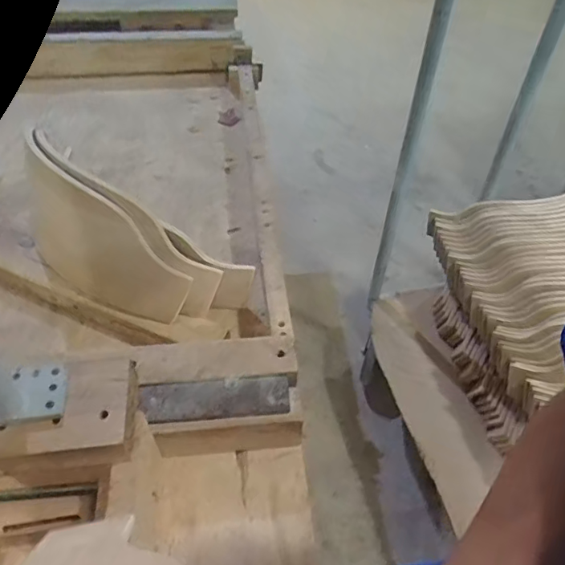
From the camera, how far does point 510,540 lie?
30.2 centimetres

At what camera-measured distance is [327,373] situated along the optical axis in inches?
70.60

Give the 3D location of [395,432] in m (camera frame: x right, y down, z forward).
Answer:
(0.355, 0.474, 1.649)

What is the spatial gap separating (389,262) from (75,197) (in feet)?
5.126

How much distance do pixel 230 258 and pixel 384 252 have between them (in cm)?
125.1

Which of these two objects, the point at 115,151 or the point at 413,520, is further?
the point at 413,520

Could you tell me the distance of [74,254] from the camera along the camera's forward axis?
0.767 metres

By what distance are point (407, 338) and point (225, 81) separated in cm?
86.4

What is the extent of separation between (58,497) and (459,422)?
3.507 ft

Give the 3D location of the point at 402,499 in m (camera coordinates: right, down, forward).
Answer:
(0.343, 0.621, 1.497)

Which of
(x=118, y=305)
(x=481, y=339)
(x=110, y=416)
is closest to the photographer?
(x=110, y=416)

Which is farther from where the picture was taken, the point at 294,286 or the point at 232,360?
the point at 294,286

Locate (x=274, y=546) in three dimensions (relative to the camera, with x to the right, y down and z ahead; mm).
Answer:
(-9, 308, 612)

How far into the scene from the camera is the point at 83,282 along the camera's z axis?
792 millimetres

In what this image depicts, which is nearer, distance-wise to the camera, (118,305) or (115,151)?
(118,305)

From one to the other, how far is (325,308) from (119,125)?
98.8 cm

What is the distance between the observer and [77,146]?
3.976 feet

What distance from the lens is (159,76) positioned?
60.00 inches

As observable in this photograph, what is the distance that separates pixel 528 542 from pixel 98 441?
15.32 inches

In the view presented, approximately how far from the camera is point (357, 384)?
171.6cm

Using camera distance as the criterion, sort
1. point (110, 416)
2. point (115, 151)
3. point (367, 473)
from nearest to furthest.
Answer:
1. point (110, 416)
2. point (115, 151)
3. point (367, 473)

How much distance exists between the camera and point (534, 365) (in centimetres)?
114.4

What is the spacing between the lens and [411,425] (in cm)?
138.8
